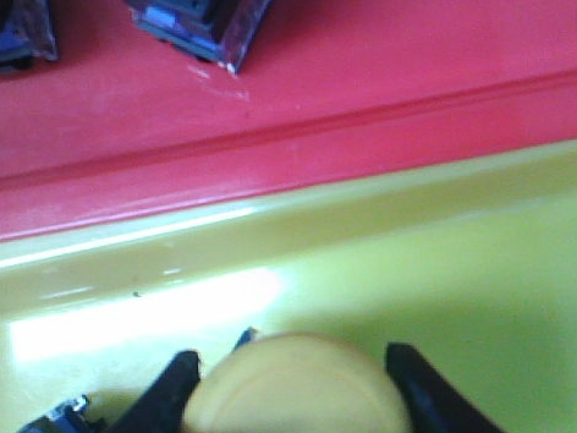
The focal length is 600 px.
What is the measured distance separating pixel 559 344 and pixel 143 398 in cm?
13.1

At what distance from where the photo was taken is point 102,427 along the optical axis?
0.181 meters

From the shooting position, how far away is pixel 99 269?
0.172m

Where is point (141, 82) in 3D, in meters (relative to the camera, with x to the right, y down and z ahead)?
(-0.046, -0.042, 0.192)

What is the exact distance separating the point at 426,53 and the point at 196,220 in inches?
3.48

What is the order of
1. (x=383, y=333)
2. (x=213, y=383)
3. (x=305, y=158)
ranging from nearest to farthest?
(x=213, y=383) → (x=305, y=158) → (x=383, y=333)

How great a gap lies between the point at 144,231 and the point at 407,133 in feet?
0.239

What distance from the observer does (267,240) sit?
173mm

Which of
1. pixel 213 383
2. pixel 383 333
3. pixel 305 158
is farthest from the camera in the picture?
pixel 383 333

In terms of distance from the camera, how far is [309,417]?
87 millimetres

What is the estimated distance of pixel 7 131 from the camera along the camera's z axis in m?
0.194

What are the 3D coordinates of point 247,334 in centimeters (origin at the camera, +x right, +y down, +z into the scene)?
(-1.2, 3.4, 17.1)

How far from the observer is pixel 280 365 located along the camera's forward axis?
9.0 cm

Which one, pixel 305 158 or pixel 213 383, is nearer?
pixel 213 383

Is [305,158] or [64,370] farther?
[64,370]

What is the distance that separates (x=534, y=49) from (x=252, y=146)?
9.3 cm

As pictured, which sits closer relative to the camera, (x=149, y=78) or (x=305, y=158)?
(x=305, y=158)

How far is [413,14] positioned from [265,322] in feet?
0.345

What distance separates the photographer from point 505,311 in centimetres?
17.8

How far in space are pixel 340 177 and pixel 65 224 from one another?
0.074 m

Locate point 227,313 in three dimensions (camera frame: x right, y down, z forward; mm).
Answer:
(-19, 30, 184)

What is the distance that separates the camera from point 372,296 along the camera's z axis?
18.2cm

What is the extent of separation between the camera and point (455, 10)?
0.613 ft
